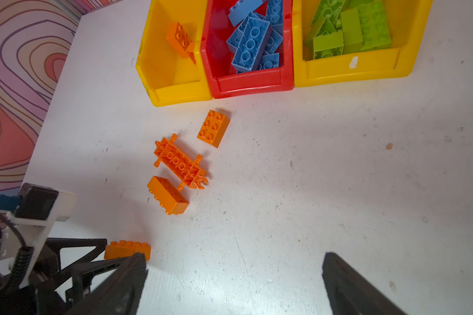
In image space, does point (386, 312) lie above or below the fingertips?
Below.
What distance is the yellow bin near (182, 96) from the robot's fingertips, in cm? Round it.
Approx. 28 centimeters.
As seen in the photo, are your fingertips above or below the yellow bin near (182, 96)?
Below.
